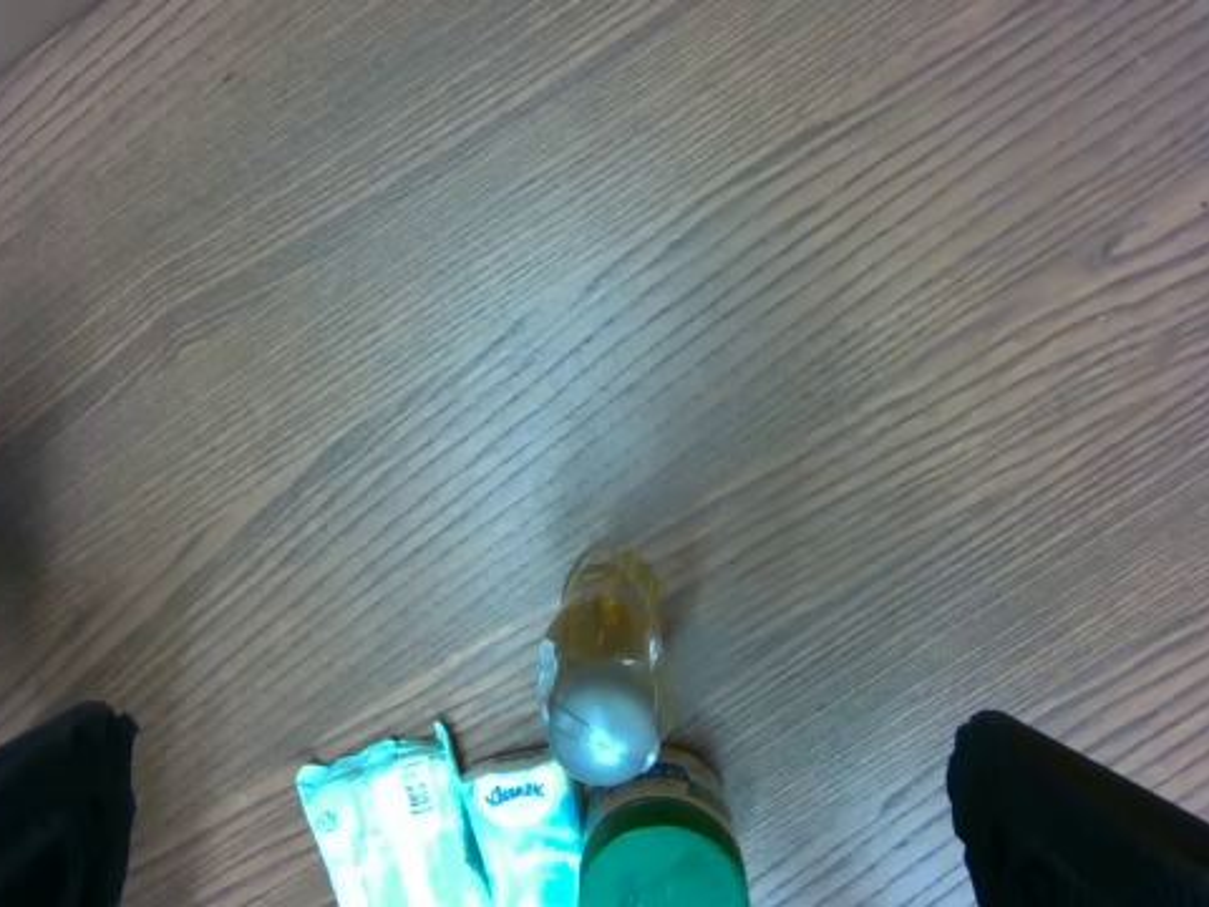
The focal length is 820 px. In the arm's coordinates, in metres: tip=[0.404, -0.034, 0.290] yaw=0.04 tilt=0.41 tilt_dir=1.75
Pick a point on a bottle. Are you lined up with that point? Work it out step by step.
Bottle: at (605, 694)
Spot straight below the gripper: (601, 511)
Gap right in the picture ≈ 0.005 m
Gap up in the picture ≈ -0.036 m
Picture right, in the arm's axes = (cos(yaw), sin(yaw)) = (cos(0.04), sin(0.04)) = (0.999, 0.040)
Picture up, in the arm's axes = (-sin(yaw), cos(yaw)) = (-0.040, 0.999)
Move = gap right * picture right + gap up * picture up = 0.005 * (0.999, 0.040) + (-0.036) * (-0.040, 0.999) = (0.006, -0.036) m
Goal = tip + move = (0.404, -0.034) + (0.006, -0.036) = (0.410, -0.070) m
Distance to move = sqrt(0.006^2 + (-0.036)^2) = 0.036 m
Lined up (within 0.02 m)? 0.036 >= 0.02, so no
